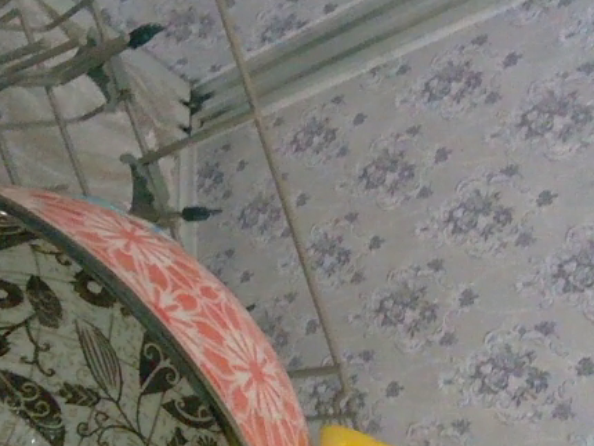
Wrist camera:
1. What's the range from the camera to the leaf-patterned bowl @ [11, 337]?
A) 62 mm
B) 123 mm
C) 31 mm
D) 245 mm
B
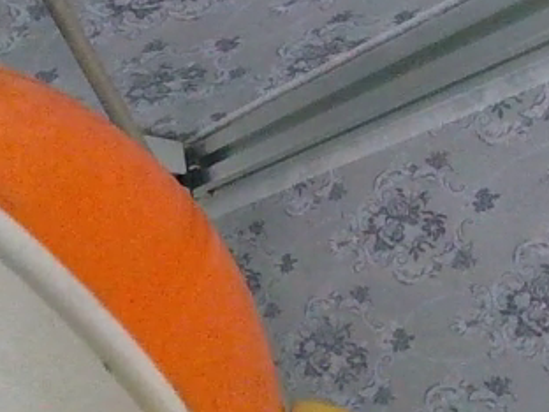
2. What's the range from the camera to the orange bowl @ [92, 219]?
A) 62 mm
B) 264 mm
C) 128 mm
A
